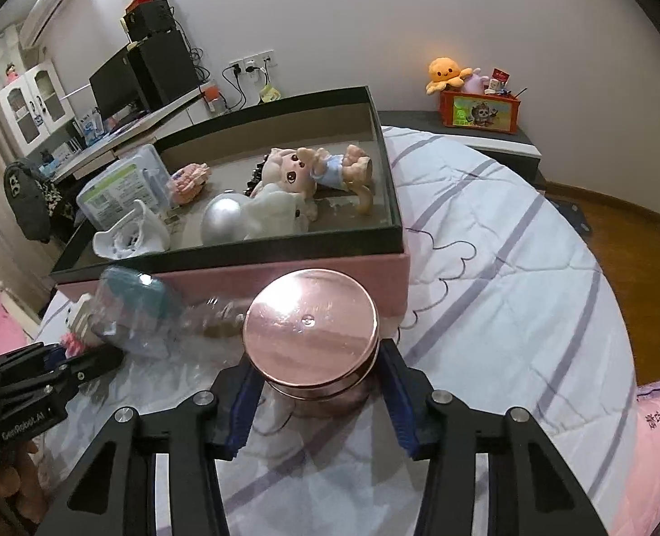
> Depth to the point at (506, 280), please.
137 mm.
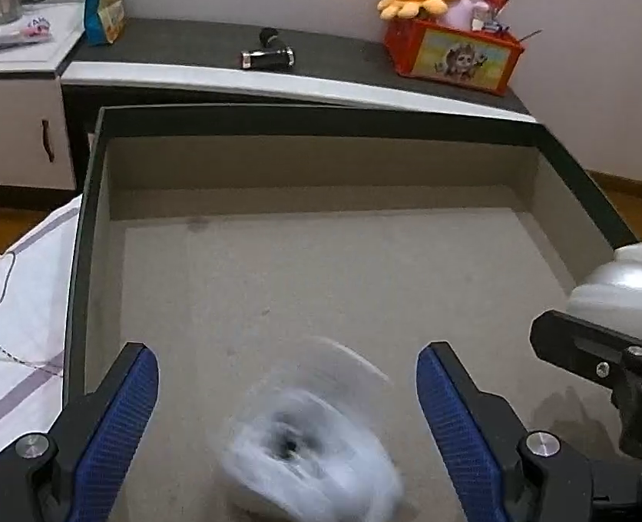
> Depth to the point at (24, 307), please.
189 mm.
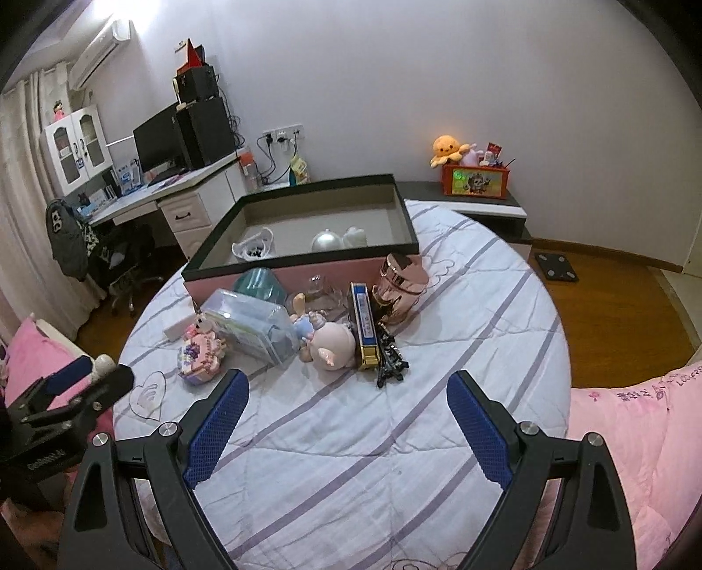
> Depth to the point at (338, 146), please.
1298 mm.
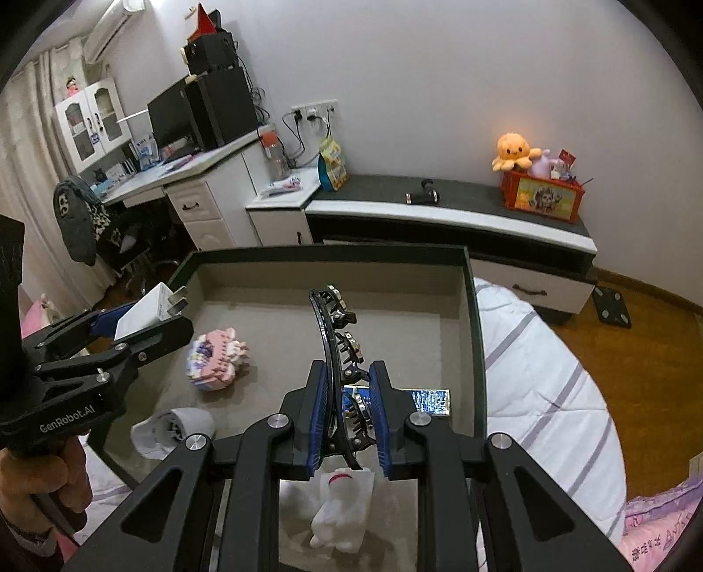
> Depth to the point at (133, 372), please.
98 mm.
